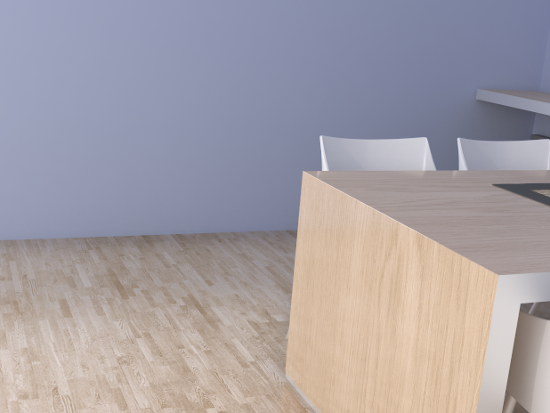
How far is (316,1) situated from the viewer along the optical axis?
4.20 metres

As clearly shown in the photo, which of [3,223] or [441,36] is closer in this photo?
[3,223]

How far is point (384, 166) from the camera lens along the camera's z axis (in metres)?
2.93

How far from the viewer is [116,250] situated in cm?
388

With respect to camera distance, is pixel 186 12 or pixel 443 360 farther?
pixel 186 12

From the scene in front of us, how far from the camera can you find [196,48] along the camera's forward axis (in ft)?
13.2

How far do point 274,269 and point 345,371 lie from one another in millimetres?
1555

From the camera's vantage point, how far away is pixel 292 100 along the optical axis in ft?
14.1

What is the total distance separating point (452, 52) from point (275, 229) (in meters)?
1.45

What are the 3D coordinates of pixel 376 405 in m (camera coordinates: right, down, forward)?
(0.27, 0.53, 2.09)

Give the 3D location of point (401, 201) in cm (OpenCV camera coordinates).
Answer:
(35, -1, 220)

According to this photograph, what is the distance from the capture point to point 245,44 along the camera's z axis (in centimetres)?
411

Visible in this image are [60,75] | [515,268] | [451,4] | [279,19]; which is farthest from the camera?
[451,4]

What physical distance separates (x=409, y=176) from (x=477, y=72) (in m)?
2.36

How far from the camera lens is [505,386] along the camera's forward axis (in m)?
1.70

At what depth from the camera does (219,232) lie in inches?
170

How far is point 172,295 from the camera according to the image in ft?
11.0

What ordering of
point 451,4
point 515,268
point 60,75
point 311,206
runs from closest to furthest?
point 515,268
point 311,206
point 60,75
point 451,4

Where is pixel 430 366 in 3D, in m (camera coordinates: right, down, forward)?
(0.37, 0.38, 1.85)

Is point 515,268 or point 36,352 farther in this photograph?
point 36,352

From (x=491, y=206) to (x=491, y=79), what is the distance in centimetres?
270

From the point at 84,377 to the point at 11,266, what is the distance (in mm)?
1164

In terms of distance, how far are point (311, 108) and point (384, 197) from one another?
7.13 feet
